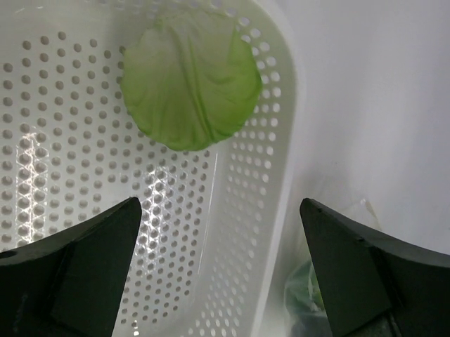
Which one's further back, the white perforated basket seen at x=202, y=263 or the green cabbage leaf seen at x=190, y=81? The white perforated basket is further.
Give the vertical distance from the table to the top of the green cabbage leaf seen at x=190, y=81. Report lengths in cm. It reaches 9.2 cm.
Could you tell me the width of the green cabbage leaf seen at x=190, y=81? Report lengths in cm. It's about 9.1 cm across.
